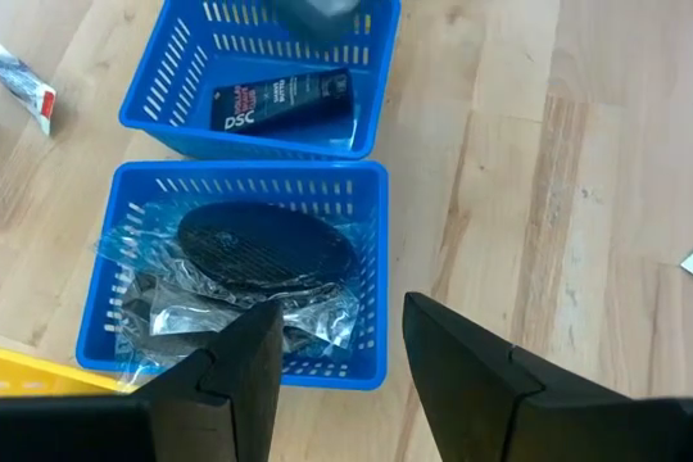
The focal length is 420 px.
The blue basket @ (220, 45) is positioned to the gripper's left.
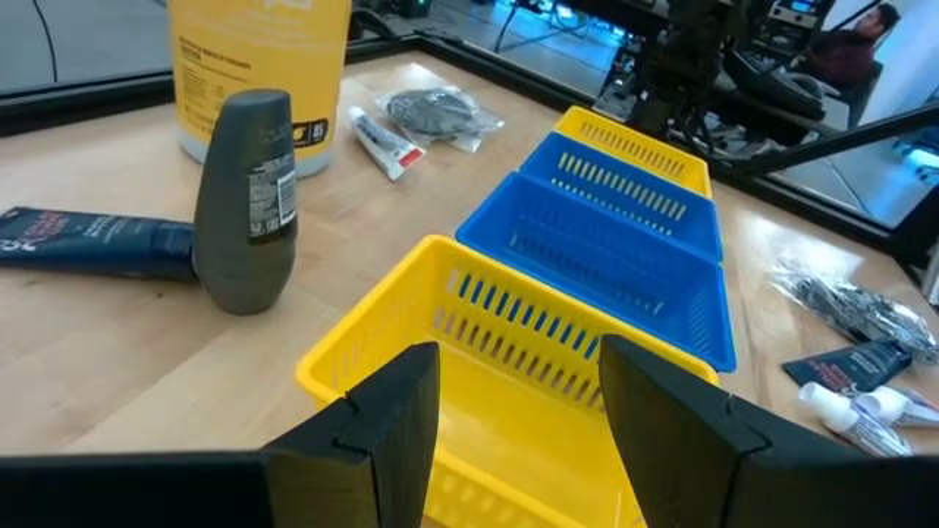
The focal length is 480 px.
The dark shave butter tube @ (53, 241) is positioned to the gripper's left.
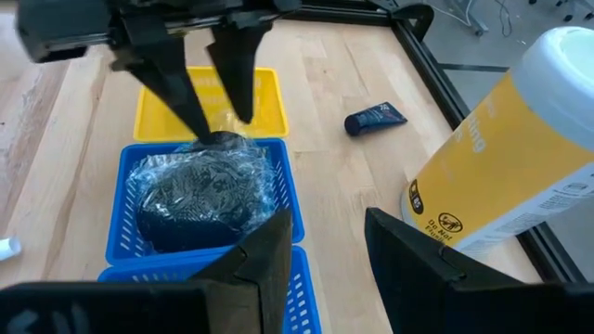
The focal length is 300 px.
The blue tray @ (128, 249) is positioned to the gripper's left.
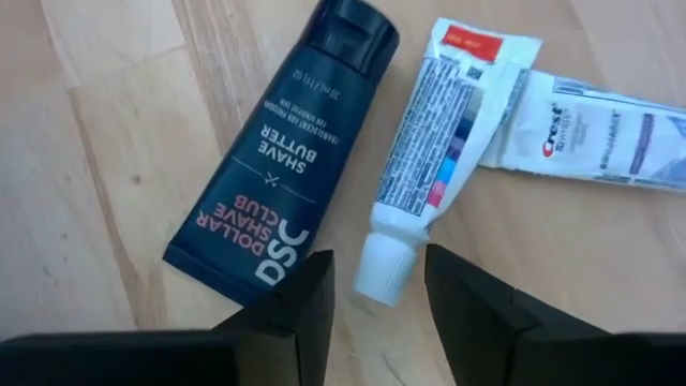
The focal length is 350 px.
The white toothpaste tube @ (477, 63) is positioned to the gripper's right.
